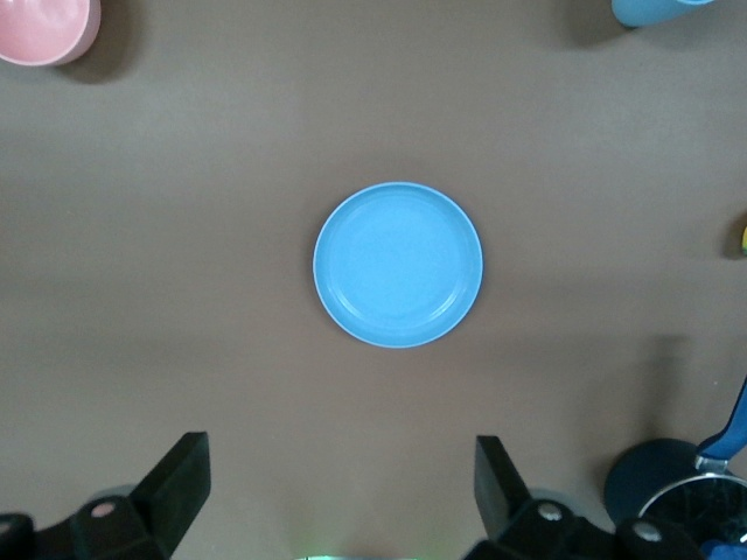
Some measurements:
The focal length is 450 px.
- Would the blue plate seen at column 396, row 264 go between two walls 140 mm apart? Return JSON.
- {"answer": false}
